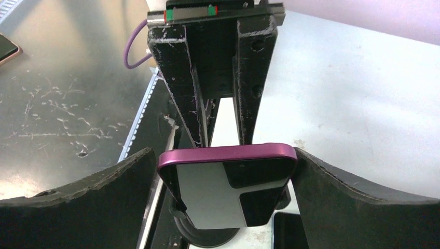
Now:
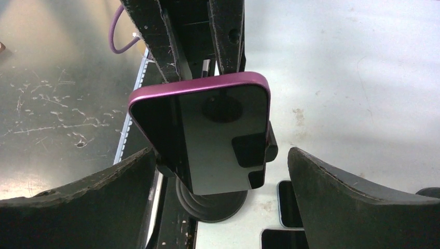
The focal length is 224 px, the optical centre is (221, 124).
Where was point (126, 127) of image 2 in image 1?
[128, 141]
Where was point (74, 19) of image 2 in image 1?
[92, 31]
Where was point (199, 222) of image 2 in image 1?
[191, 245]
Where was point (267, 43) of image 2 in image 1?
[275, 72]
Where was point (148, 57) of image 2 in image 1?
[158, 74]
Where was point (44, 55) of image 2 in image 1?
[58, 62]
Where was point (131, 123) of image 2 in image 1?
[134, 137]
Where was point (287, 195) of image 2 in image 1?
[281, 228]
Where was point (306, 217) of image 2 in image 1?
on the gripper
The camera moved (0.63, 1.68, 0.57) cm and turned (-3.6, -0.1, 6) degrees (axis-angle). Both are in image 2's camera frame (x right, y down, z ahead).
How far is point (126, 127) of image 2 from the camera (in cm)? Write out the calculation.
Same point in image 1: (128, 141)
Lens distortion: small
Without the rotation = (128, 141) rotated by (3.6, 0.1, -6) degrees = (130, 136)
Parallax in y = 136 - 127 = 9 px, too small to triangulate
Estimated depth ≈ 37.5 cm
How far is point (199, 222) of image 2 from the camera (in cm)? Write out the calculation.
Same point in image 1: (191, 245)
Lens distortion: small
Without the rotation = (191, 245) rotated by (3.6, 0.1, -6) degrees = (204, 230)
Parallax in y = 230 - 222 = 8 px, too small to triangulate
Estimated depth ≈ 32.8 cm
